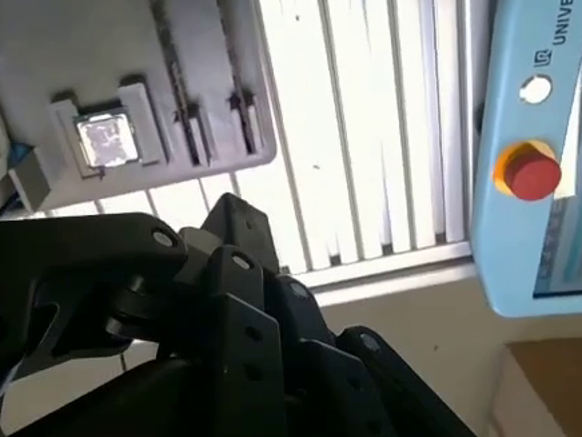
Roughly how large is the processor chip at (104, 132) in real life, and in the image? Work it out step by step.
True size ≈ 3.4 cm
Opposite edges: (100, 113), (113, 165)
Size in pixels = √((113 - 100)² + (165 - 113)²) = 54 px
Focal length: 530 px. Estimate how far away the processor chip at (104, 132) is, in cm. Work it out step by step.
Distance = focal length · true size / size in pixels = 530 · 3.4 / 54 = 33.4 cm
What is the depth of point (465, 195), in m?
0.377
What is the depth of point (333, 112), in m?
0.349
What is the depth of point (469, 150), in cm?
35.9
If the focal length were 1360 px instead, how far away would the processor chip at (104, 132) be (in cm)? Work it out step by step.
Distance = focal length · true size / size in pixels = 1360 · 3.4 / 54 = 85.6 cm
